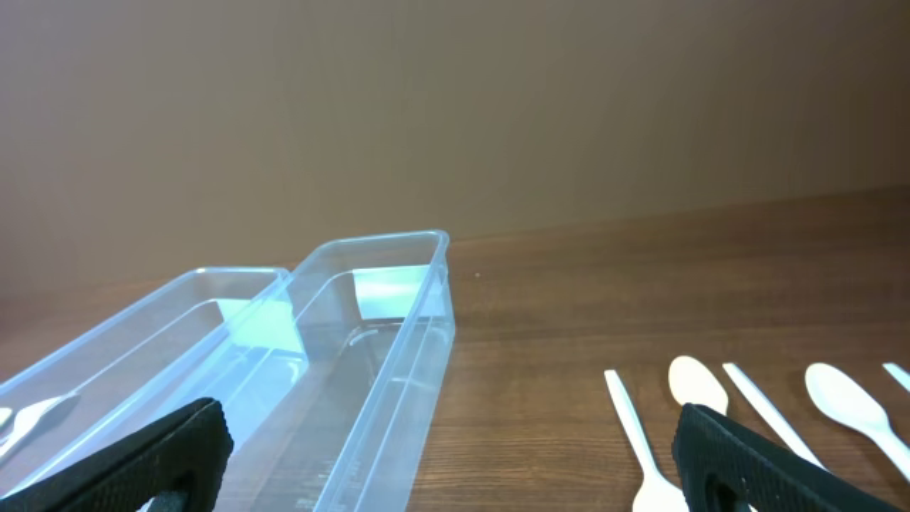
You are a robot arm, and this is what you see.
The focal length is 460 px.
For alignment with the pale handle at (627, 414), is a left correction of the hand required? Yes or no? No
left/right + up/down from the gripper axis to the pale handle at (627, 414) 12.2 centimetres right, 16.2 centimetres down
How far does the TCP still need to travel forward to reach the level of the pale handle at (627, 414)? 17.3 centimetres
